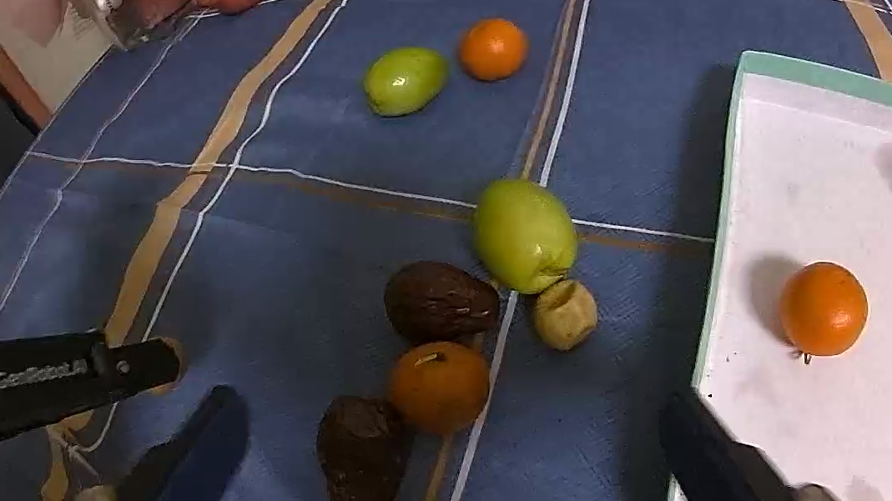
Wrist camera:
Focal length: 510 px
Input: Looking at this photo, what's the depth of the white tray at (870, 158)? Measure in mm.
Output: 192 millimeters
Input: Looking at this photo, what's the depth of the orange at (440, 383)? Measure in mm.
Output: 173 millimeters
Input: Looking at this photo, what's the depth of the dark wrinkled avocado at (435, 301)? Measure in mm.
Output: 192 millimeters
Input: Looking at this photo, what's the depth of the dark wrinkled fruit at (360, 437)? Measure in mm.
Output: 168 millimeters
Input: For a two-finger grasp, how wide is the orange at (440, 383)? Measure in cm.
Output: 3.5 centimeters
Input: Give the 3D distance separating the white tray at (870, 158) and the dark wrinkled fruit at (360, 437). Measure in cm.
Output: 27.0 centimeters
